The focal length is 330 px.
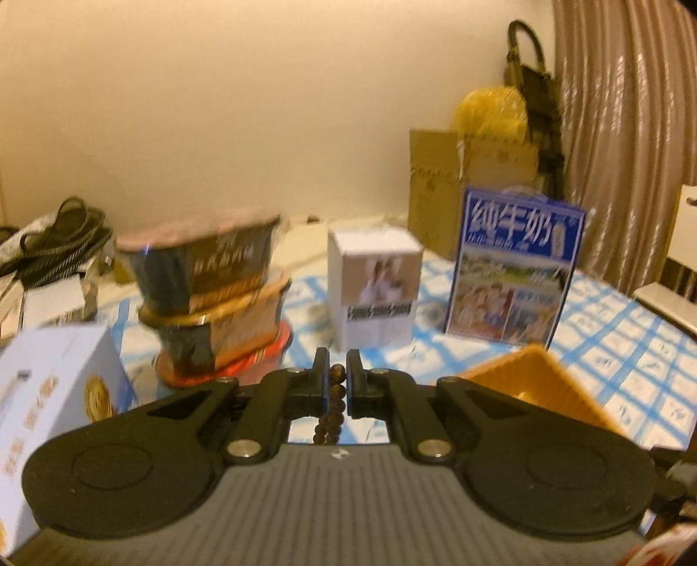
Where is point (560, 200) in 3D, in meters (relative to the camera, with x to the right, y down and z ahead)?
(1.357, -0.470, 1.621)

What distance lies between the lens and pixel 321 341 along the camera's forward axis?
0.583 m

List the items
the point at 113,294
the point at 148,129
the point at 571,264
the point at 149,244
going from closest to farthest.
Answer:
the point at 149,244 < the point at 571,264 < the point at 113,294 < the point at 148,129

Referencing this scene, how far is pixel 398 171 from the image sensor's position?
1.364m

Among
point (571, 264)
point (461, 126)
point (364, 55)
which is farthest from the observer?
point (461, 126)

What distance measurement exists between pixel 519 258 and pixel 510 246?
0.092ft

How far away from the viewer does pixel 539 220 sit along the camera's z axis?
1.530ft

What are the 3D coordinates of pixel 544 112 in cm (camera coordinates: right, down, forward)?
(119.1, -95.4, 143.4)

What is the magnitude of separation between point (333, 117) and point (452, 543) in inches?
51.99

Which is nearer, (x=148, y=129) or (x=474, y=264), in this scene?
(x=474, y=264)

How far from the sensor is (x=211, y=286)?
33.2 cm

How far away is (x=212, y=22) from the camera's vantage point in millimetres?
840

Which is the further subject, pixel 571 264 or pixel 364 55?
pixel 364 55

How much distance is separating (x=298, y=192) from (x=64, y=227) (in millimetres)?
891

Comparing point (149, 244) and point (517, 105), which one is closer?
point (149, 244)

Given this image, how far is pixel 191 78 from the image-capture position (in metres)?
0.907

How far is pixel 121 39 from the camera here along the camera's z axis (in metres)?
0.722

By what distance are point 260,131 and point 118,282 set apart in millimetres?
725

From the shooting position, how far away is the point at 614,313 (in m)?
0.651

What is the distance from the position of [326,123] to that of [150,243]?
1070 millimetres

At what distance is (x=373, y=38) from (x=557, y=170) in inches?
52.35

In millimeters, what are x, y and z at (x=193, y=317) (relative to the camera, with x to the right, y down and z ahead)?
(-158, 43, 324)

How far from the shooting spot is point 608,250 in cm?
138.7
